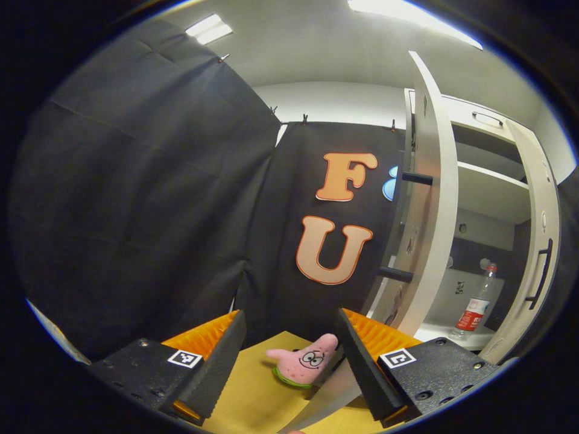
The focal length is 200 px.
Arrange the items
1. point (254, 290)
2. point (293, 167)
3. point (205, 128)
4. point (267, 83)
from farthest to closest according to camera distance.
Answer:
point (267, 83), point (293, 167), point (254, 290), point (205, 128)

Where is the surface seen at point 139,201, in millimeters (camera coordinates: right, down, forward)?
(-455, -56, 451)

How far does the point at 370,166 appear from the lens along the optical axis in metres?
0.865

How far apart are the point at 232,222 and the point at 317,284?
507 mm

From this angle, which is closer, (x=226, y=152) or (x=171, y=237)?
(x=171, y=237)

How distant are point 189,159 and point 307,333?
998 mm

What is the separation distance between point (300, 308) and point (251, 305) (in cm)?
25.0

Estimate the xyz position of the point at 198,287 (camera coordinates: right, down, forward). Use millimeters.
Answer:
(-390, 339, 703)

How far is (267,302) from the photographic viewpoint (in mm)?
895

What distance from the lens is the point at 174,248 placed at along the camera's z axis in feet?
1.954

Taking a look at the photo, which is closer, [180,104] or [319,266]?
[180,104]

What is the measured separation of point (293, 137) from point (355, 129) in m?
0.388

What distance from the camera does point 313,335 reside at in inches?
30.03

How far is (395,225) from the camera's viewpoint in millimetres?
327

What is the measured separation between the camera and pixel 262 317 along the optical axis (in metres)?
0.864

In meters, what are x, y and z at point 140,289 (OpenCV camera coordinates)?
(-0.514, 0.279, 0.466)

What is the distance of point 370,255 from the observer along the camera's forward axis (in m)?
0.758

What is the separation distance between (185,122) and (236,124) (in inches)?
11.62

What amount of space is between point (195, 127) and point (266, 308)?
0.984 metres

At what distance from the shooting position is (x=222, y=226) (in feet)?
2.676

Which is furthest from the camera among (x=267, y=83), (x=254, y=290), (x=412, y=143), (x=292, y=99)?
(x=267, y=83)

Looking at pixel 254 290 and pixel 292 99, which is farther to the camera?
pixel 292 99

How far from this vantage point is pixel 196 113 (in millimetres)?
562
